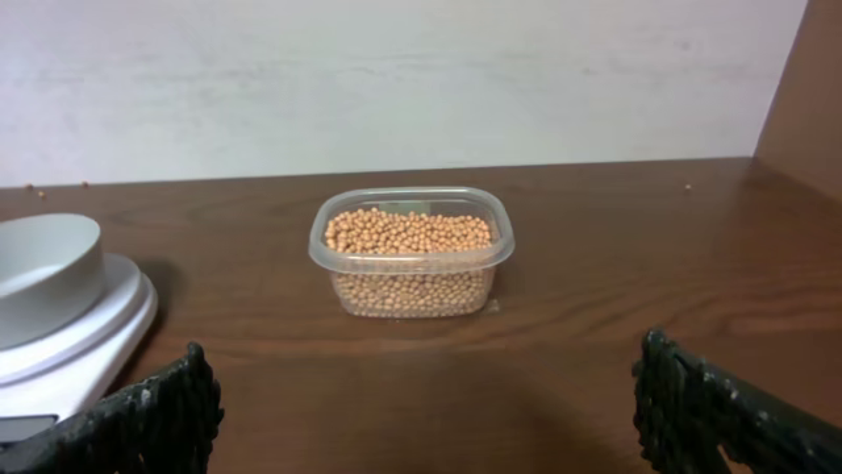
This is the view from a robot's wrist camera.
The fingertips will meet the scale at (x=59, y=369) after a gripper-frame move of 24.1 cm to the left, 12.9 cm down and 14.7 cm forward.
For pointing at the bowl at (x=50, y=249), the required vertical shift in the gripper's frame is down.
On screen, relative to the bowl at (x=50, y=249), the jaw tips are lower.
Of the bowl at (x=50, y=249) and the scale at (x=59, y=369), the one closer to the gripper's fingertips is the scale.
